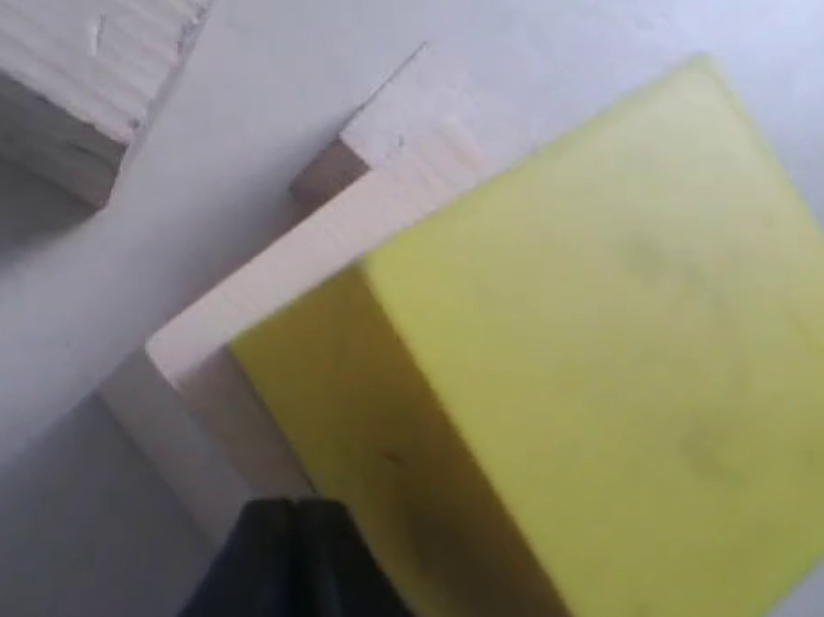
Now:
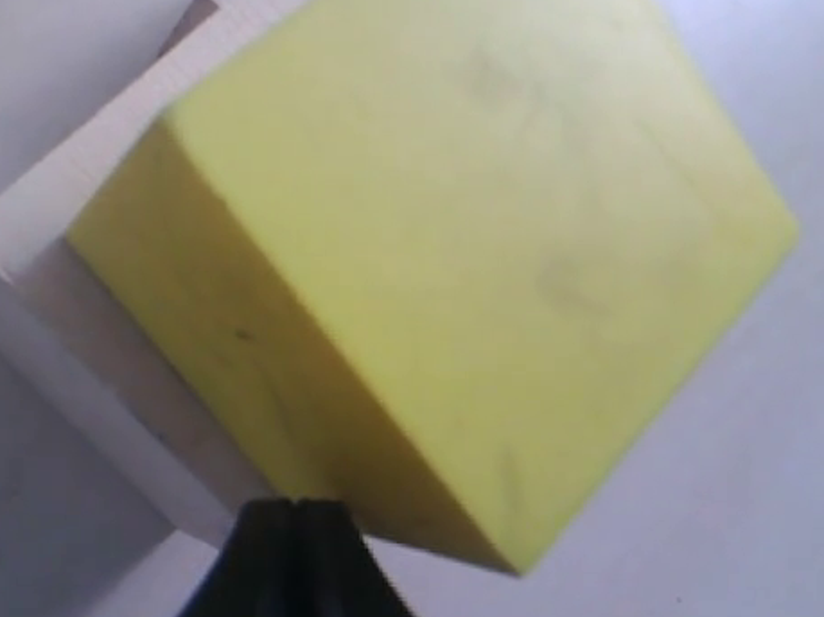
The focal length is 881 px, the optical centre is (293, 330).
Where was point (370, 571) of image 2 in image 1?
on the gripper
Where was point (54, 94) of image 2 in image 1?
[197, 223]
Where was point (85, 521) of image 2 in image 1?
out of view
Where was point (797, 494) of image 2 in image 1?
out of view
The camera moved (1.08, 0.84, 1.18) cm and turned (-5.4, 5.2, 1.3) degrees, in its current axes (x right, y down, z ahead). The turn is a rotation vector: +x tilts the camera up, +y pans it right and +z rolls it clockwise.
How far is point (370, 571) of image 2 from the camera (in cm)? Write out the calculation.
Same point in image 1: it moves with the camera, so can't triangulate
Depth by eye ≈ 9.6 cm
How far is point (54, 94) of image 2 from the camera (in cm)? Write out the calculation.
Same point in image 1: (197, 223)
Lens distortion: small
Corrected for the turn = (197, 223) rotated by (5.4, -5.2, -1.3) degrees = (109, 138)
Disparity in x = 109 - 54 = 55 px
Pixels from centre = 109 - 293 = -184 px
Depth = (focal length × move right - pixels from centre × move ahead) / disparity = (881 × 1.08 - (-184) × 1.18) / 55 = (951.48 - (-217.12)) / 55 = 1168.6 / 55 = 21.2 cm
